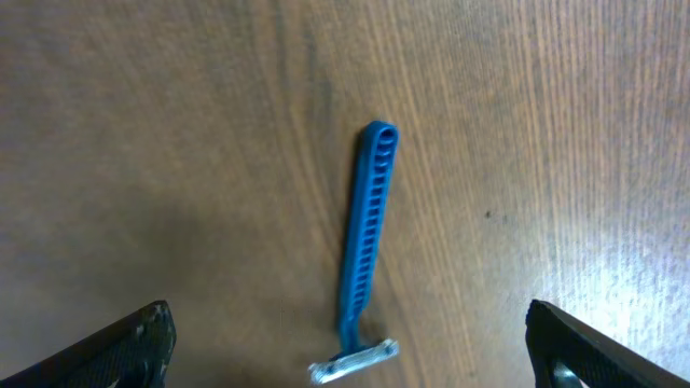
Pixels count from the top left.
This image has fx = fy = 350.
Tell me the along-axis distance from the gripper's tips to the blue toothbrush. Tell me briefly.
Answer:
4.3 cm or so.
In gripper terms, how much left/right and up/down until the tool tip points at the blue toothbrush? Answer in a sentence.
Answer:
Shift it 0.8 cm right and 6.4 cm down.
